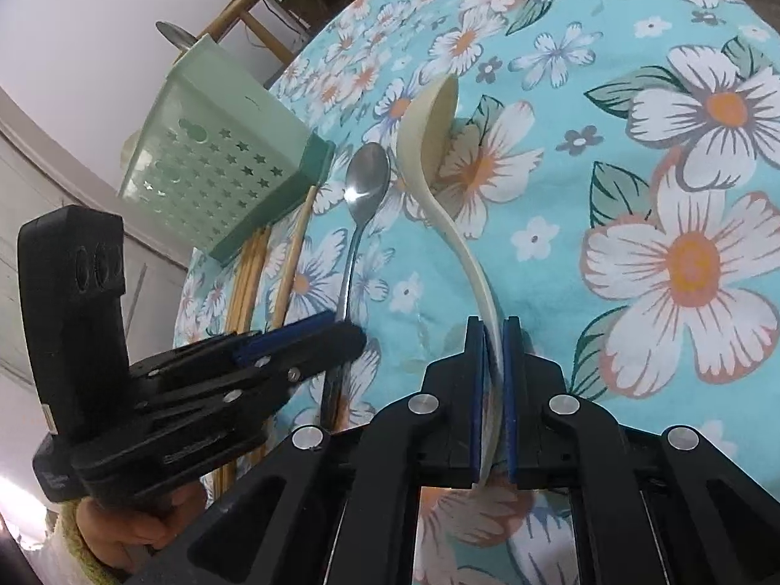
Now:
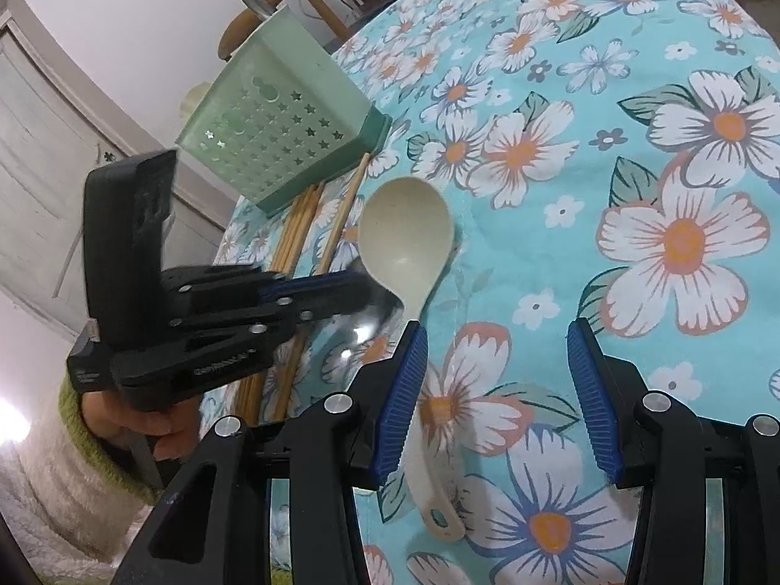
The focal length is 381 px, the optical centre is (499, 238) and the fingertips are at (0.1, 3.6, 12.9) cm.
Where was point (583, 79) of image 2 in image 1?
[541, 72]
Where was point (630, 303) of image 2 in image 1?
[635, 353]
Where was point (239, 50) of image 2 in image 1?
[161, 91]
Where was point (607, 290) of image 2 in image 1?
[606, 339]
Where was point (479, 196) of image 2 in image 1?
[433, 228]
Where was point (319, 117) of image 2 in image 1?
[254, 154]
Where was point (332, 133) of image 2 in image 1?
[270, 169]
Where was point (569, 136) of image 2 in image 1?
[531, 143]
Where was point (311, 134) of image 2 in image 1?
[249, 173]
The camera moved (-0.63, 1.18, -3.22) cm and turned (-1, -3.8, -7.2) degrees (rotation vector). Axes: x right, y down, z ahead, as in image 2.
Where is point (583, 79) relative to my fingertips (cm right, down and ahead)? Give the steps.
Same point in image 1: (541, 72)
Lens distortion: small
Without the rotation = (541, 72) rotated by (1, 3.8, 7.2) degrees = (589, 70)
Shift in y = 70 − 79 = -9 px, too small to triangulate
Depth by eye ≈ 19.8 cm
Right of the camera ≈ 4.8 cm
Down from the camera ≈ -9.0 cm
Offset = (right, down, depth) − fingertips = (4.8, -9.0, 19.8) − (0.1, 3.6, 12.9) = (4.7, -12.6, 6.9) cm
Would closing now pinch that exact spot? no
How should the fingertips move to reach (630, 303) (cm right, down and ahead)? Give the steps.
Same point in image 1: (635, 353)
Lens distortion: small
Without the rotation = (635, 353) rotated by (1, 3.8, 7.2) degrees = (648, 367)
Shift in y = 367 − 303 = 64 px
Pixels from centre = 367 − 238 = 129 px
Depth = (focal length × move down − pixels from centre × move ahead) ÷ shift = (381 × 1.18 − 129 × (-3.22)) ÷ 64 = (449.58 − (-415.38)) ÷ 64 = 864.96 ÷ 64 = 13.5 cm
Right of the camera ≈ 4.9 cm
Down from the camera ≈ 2.4 cm
Offset = (right, down, depth) − fingertips = (4.9, 2.4, 13.5) − (0.1, 3.6, 12.9) = (4.8, -1.2, 0.6) cm
Would closing now pinch that exact spot? maybe
